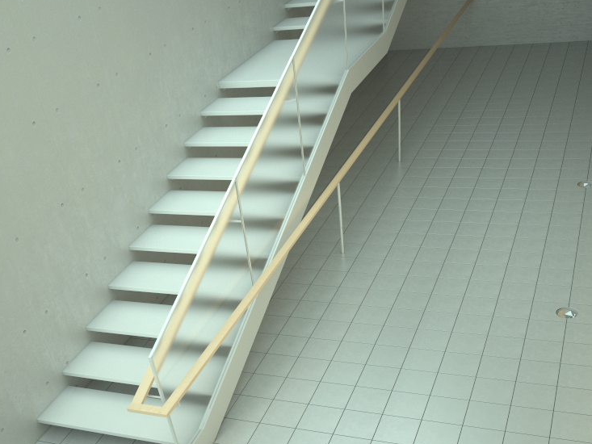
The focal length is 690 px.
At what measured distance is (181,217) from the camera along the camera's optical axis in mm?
8009

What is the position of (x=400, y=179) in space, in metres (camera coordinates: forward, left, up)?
(9.82, -1.38, 0.51)

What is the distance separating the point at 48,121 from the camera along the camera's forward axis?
19.7 feet

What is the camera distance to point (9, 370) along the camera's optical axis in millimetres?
5391

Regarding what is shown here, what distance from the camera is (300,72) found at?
694cm

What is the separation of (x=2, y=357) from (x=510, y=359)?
4228 millimetres

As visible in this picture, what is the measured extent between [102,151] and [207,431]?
282 centimetres

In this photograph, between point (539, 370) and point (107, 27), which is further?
point (107, 27)

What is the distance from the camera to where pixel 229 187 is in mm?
5628

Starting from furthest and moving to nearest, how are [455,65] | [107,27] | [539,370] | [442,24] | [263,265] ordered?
[442,24]
[455,65]
[107,27]
[263,265]
[539,370]

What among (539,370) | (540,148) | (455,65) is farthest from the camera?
(455,65)

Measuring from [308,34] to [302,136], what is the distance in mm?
849

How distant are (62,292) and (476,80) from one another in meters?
9.32

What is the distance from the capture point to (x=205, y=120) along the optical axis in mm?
8535

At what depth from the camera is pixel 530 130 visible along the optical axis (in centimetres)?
1083

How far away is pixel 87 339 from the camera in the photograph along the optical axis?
20.8 feet

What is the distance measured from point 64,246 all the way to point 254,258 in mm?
1646

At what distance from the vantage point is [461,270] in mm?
7457

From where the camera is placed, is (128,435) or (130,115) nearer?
(128,435)

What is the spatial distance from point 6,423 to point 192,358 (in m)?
1.70

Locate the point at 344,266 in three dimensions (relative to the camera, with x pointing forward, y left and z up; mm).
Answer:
(7822, -535, -482)

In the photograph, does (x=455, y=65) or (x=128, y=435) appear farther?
(x=455, y=65)

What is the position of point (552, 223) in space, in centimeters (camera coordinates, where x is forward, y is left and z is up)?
(817, -287, -4)
